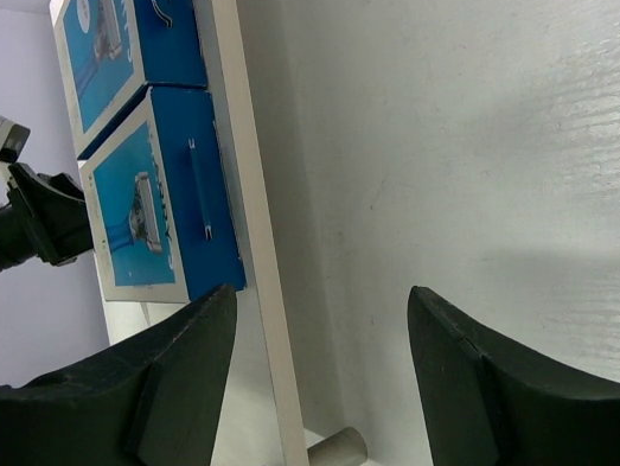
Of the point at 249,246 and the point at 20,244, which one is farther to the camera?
the point at 20,244

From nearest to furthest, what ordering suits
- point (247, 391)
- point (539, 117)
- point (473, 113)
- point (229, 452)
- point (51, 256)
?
point (539, 117) < point (473, 113) < point (247, 391) < point (229, 452) < point (51, 256)

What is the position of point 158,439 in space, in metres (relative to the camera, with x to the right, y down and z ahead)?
(-0.027, 0.037, 0.084)

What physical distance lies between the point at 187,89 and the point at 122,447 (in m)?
0.21

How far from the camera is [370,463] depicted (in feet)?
0.95

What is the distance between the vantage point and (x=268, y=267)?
0.816 feet

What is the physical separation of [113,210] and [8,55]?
27.29 inches

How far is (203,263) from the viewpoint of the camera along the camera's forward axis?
0.24 meters

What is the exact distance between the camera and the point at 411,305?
0.14 metres

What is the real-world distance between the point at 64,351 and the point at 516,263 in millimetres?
874

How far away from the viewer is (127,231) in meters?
0.30

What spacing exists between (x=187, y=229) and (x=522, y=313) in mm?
161

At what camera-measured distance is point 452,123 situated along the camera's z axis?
8.10 inches

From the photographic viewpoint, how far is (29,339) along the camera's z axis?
32.37 inches

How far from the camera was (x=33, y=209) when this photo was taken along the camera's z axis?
440 mm

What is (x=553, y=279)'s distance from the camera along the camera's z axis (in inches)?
7.08

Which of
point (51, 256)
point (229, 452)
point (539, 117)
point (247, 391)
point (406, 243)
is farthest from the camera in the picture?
point (51, 256)

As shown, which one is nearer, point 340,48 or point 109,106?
point 340,48

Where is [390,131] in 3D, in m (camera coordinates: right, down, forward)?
(0.041, -0.052, 0.236)

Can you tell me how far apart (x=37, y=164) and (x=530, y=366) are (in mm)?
935

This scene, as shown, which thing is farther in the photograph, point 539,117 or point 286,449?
point 286,449

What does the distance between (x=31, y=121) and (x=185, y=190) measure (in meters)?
0.76

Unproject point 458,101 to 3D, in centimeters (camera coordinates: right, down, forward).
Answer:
(6.5, -5.8, 20.2)
